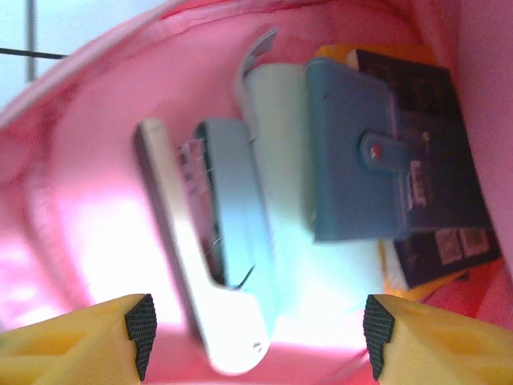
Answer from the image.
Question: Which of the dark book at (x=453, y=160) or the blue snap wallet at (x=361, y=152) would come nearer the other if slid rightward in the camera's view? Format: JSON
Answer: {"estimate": "the blue snap wallet"}

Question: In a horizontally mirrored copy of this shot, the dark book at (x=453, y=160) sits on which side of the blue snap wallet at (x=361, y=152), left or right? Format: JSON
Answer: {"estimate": "left"}

